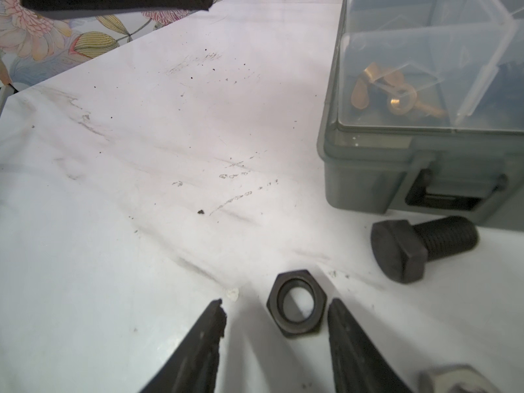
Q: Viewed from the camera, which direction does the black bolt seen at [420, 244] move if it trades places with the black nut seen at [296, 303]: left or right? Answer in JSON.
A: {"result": "left"}
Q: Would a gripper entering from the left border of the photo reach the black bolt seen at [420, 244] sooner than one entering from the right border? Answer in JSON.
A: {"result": "no"}
